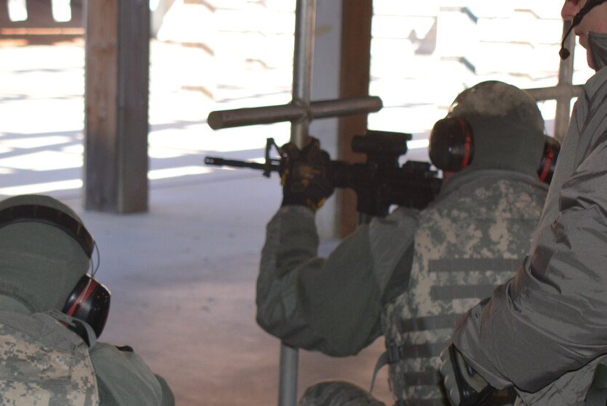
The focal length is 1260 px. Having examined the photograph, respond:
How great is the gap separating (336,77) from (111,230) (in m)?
1.75

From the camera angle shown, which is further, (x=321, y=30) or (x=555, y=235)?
(x=321, y=30)

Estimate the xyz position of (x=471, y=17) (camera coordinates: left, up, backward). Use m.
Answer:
(-1.76, 1.95, -13.38)

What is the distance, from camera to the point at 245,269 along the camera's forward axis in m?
7.25

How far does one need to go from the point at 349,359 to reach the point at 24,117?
868cm

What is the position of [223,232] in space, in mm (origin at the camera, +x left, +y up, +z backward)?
(529, -194, -8332)

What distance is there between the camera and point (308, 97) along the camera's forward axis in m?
2.69

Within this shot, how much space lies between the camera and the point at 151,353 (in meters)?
5.44

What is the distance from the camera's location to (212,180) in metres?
10.6

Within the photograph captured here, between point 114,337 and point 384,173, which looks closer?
point 384,173

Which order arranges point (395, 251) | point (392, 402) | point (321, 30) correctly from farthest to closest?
1. point (321, 30)
2. point (392, 402)
3. point (395, 251)

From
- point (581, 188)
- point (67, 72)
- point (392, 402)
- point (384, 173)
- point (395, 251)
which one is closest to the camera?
point (581, 188)

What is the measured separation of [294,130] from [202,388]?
8.04 ft

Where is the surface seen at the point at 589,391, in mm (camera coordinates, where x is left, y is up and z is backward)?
(-363, -240, -1610)

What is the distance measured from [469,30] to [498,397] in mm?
11500

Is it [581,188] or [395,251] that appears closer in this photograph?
[581,188]

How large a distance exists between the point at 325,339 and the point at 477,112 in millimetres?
590

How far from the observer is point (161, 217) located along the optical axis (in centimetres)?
877

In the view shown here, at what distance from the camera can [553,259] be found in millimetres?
1516

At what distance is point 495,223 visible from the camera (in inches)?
100

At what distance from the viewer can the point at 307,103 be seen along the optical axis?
267cm

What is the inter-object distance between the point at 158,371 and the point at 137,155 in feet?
12.0

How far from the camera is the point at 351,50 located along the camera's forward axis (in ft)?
26.0
